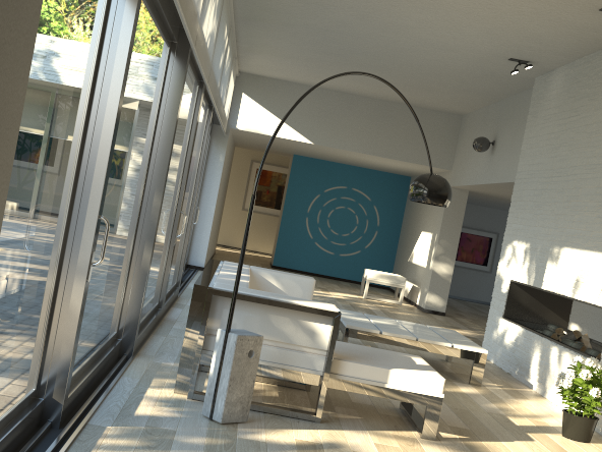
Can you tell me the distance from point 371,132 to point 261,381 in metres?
8.21

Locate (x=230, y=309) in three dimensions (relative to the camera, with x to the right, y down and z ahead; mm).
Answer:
(-370, 438, 4703)

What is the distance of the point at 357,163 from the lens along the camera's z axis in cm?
1626

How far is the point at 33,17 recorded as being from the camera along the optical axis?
2.07m

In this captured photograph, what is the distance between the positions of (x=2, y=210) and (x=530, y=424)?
5.06 metres

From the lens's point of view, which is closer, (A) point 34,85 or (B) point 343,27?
(A) point 34,85

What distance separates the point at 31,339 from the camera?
12.3ft

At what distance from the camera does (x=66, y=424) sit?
13.8 feet

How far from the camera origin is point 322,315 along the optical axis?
5.13 metres

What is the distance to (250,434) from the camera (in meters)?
4.60

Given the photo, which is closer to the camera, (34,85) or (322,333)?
(34,85)

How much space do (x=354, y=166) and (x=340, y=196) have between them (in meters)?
0.64

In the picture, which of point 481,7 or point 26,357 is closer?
point 26,357

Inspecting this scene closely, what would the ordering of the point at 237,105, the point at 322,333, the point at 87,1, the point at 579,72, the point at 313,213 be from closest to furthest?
the point at 87,1, the point at 322,333, the point at 579,72, the point at 237,105, the point at 313,213

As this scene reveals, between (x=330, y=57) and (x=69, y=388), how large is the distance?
24.3ft

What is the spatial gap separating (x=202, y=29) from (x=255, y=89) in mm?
7311

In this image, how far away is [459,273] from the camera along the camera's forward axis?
18432 millimetres

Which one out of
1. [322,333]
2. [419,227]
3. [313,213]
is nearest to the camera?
[322,333]

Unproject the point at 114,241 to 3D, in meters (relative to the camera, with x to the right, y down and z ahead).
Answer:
(-1.05, 0.09, 5.05)

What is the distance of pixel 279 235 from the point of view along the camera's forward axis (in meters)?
17.1

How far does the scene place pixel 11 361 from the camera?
3485 mm

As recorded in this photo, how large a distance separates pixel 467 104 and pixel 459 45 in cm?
377

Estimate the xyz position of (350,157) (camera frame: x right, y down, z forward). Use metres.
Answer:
(0.82, -1.14, 15.04)
